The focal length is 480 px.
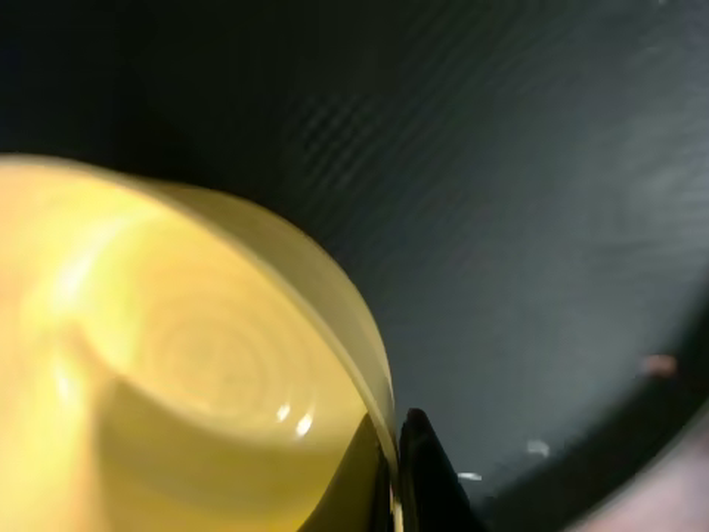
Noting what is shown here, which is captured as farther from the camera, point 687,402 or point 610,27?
point 687,402

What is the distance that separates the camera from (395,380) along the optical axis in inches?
7.60

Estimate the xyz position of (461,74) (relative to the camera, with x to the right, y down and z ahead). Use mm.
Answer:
(37, -66, 161)

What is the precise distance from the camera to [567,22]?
0.16 meters

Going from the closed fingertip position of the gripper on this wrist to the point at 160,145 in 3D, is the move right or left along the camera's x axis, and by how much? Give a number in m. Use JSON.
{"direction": "left", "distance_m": 0.072}

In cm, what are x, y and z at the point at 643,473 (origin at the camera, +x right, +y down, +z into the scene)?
(13.9, 10.0, 21.6)

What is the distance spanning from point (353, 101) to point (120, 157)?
7.9 centimetres

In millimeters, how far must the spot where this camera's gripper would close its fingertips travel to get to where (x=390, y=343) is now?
94

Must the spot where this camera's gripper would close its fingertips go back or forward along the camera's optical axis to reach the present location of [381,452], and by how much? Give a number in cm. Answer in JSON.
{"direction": "back", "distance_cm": 2.0}

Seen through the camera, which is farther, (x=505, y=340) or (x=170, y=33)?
(x=505, y=340)

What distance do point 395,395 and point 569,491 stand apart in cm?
10.1

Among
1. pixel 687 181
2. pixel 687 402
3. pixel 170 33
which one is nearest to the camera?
pixel 170 33

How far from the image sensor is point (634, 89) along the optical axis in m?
0.17

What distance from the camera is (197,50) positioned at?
156mm

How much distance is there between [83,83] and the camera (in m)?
0.16

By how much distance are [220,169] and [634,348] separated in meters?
0.18

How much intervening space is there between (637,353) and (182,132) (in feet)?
0.65

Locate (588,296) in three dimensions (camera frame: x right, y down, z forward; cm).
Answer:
(9.6, 1.2, 18.7)

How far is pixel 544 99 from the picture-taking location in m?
0.17

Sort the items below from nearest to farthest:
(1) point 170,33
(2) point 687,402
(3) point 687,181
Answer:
(1) point 170,33, (3) point 687,181, (2) point 687,402

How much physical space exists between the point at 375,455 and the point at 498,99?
5.30 inches

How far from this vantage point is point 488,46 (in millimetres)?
159

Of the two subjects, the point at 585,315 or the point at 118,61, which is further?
the point at 585,315

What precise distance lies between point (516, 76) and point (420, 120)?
3.7 centimetres

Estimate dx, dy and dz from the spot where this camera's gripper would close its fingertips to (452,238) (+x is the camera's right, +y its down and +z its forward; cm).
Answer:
(2.9, -4.4, 8.3)

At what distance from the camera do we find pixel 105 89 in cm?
15.8

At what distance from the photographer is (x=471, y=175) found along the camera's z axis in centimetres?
17.2
